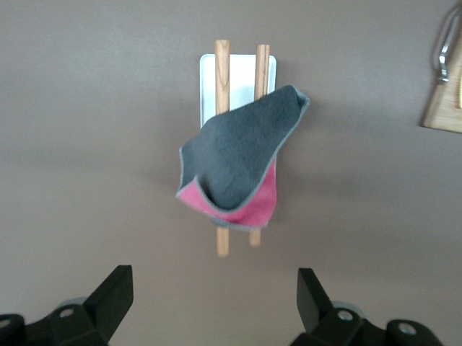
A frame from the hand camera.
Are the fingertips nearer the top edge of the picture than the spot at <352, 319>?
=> yes
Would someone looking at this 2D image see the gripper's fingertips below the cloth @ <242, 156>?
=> yes
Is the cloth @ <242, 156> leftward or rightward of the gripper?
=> right
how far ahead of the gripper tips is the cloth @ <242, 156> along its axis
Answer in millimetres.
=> 143 mm
